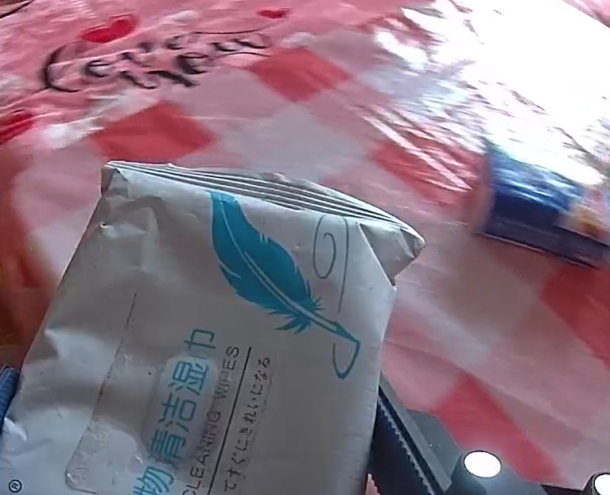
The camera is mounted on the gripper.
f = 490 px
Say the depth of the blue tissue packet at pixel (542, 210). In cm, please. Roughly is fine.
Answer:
21
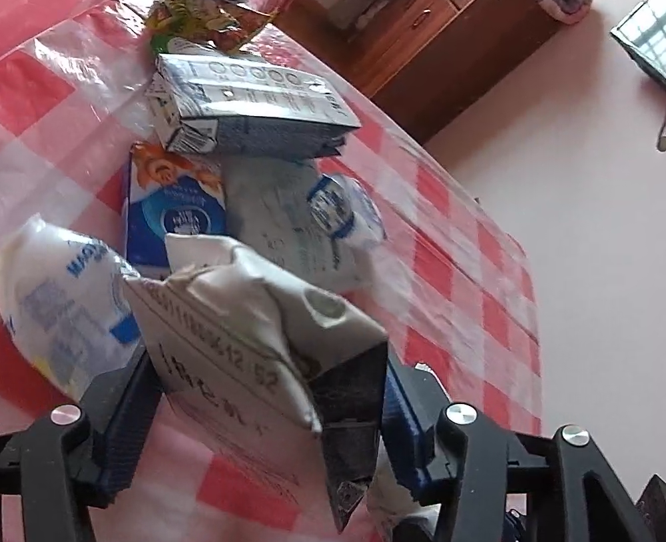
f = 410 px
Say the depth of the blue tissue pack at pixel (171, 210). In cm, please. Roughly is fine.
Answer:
18
